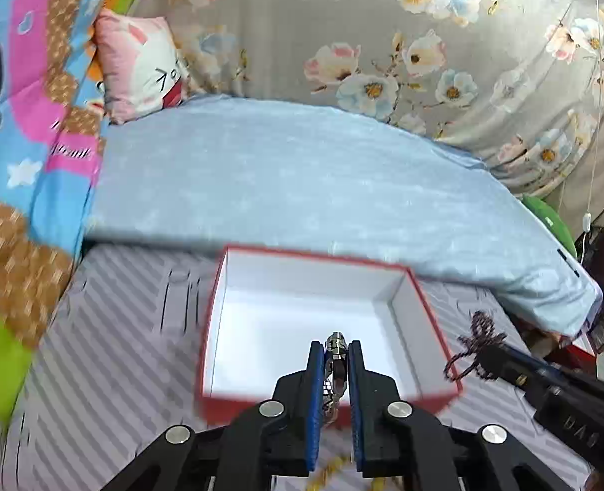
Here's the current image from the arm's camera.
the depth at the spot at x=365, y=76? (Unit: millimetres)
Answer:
That's 967 millimetres.
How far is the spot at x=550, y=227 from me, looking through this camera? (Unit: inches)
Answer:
Approximately 32.8 inches.
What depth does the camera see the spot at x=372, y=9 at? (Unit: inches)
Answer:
About 30.5 inches from the camera.
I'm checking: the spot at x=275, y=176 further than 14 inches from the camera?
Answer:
yes
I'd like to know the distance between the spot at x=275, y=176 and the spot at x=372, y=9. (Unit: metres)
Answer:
Best guess: 0.733 metres.
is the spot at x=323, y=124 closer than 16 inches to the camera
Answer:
no
